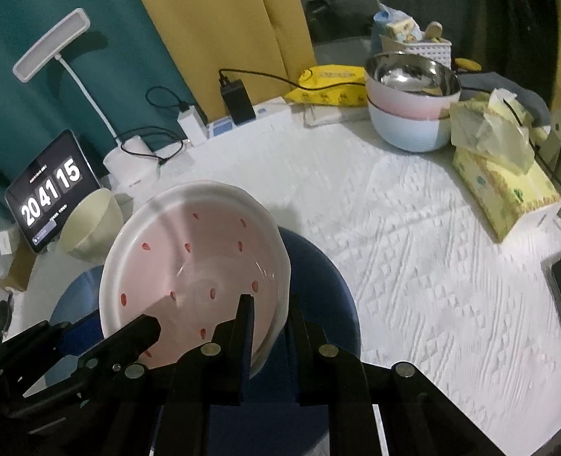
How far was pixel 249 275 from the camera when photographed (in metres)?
0.16

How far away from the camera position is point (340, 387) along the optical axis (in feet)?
0.20

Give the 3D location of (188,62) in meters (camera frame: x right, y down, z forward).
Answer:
(-0.145, -0.270, 0.324)

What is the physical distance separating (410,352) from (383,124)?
0.781 feet

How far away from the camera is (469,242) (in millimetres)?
194

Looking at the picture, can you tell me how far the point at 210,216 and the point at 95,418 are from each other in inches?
5.08

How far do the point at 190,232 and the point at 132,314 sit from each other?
6.9 cm

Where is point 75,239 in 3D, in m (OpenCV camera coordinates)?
(-0.331, 0.016, 0.306)

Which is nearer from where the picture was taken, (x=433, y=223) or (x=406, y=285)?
(x=406, y=285)

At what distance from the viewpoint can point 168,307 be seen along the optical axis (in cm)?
15.7

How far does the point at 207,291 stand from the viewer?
0.531 feet

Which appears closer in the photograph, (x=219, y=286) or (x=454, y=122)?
(x=219, y=286)

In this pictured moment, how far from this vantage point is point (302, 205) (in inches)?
11.01

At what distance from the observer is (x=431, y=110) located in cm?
20.1

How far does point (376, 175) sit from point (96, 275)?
373 millimetres

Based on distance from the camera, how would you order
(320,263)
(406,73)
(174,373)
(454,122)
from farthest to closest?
(406,73) > (454,122) > (320,263) > (174,373)

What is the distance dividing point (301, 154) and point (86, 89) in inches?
15.17

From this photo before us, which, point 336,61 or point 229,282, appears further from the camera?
point 336,61

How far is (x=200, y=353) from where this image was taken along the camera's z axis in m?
0.07

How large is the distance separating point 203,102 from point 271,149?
6.52 inches

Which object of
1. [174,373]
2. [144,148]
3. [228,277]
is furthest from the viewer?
[144,148]

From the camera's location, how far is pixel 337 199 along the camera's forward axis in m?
0.27

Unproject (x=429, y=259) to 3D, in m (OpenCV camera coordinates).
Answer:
(0.137, 0.028, 0.200)
